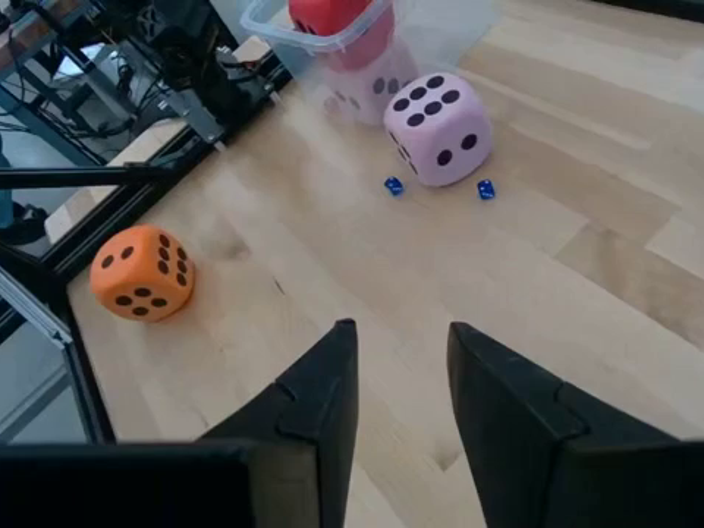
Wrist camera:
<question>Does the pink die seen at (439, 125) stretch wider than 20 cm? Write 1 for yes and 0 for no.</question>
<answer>0</answer>
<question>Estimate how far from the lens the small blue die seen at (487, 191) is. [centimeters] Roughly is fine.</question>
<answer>45 cm</answer>
